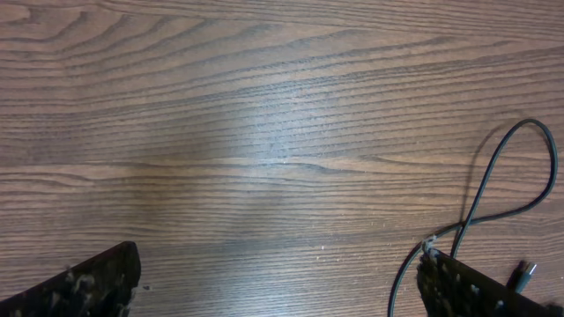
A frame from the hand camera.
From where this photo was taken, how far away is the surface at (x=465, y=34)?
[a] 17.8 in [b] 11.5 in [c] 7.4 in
b
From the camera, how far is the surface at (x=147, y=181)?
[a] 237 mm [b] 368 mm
a
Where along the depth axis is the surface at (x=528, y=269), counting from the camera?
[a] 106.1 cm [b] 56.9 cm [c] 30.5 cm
c
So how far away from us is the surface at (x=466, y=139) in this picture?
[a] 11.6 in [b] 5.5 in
a
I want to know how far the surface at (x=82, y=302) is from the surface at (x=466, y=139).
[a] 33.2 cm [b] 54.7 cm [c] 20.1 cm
a
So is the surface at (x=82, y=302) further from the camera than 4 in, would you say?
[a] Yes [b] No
b
